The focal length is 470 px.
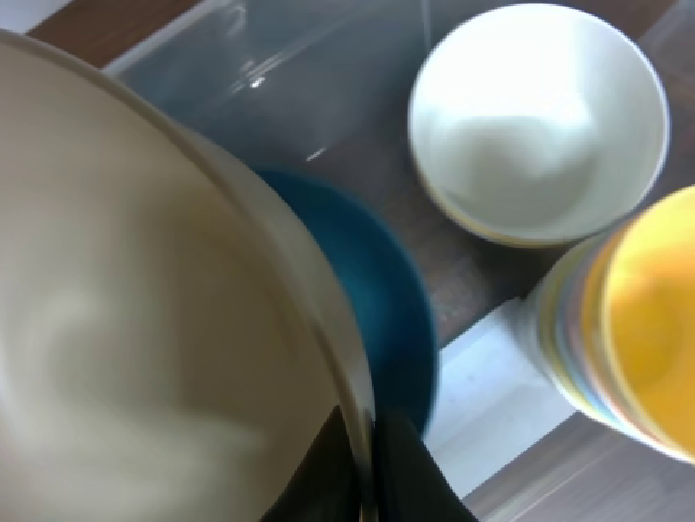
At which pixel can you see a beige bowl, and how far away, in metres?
[81, 319], 0.142 metres

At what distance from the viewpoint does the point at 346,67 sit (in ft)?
1.013

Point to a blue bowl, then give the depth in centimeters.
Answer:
(377,311), 24.0 centimeters

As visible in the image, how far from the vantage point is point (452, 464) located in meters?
0.262

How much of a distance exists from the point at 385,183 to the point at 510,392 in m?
0.143

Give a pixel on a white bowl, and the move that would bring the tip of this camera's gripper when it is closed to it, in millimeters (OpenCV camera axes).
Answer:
(536, 122), offset (104, -111, 163)

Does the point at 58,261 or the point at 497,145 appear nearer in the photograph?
the point at 58,261

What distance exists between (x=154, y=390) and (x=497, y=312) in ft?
0.638

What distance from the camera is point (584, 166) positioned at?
0.250 m

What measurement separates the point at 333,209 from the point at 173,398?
0.354ft

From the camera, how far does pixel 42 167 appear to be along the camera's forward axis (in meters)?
0.123

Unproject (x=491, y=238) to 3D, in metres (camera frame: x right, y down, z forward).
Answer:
(0.067, -0.010, 0.216)

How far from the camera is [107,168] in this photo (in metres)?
0.123

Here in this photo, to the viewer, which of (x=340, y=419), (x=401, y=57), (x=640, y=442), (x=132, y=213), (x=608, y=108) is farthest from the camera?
(x=401, y=57)

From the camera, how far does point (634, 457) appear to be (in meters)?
0.256

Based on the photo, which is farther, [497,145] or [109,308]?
[497,145]

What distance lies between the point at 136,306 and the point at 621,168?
0.734ft

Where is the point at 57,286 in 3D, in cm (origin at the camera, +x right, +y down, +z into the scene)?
(-8.6, 0.7, 14.0)

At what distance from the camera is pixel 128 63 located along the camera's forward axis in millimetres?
326

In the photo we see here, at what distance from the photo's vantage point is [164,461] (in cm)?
14.2
